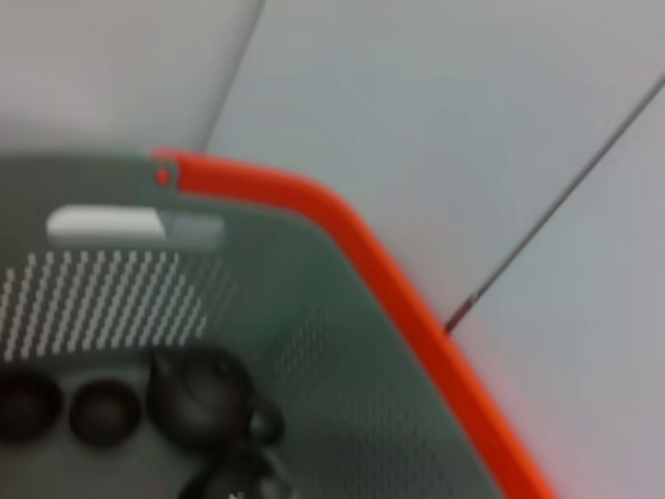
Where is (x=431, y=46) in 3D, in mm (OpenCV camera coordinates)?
(62, -138, 422)

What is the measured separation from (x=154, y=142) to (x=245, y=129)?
132 millimetres

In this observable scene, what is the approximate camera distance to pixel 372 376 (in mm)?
408

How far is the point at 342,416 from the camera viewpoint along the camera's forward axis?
431 mm

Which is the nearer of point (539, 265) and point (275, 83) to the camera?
point (539, 265)

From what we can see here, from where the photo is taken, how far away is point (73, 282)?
39.2 cm

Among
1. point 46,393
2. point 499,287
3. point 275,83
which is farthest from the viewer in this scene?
point 275,83

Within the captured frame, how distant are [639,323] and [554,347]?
48mm

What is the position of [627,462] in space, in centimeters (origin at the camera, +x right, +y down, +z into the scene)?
(14.0, 10.1, 30.8)

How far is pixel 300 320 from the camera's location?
1.506ft

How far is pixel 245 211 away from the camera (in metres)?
0.410

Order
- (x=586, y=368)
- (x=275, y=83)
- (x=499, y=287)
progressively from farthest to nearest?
(x=275, y=83) > (x=499, y=287) > (x=586, y=368)

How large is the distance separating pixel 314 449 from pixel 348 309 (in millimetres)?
111

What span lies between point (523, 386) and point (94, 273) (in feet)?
0.874

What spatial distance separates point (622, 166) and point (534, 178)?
50mm

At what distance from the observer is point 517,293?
1.173 feet

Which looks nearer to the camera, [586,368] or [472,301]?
[586,368]

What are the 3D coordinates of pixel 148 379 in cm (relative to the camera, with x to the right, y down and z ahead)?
(-14.0, 9.3, 46.5)

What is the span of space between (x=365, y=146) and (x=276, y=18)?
191 mm

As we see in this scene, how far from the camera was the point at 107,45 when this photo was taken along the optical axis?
593mm

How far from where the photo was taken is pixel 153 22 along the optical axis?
0.596 m

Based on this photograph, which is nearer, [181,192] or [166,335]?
[181,192]

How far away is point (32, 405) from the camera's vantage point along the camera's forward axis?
40.6 centimetres
